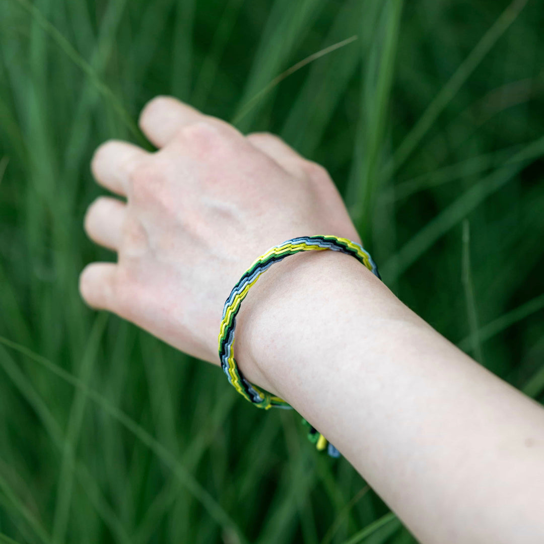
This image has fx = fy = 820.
The camera is separated from the woven bracelet near (242,294) by 29.4 cm.
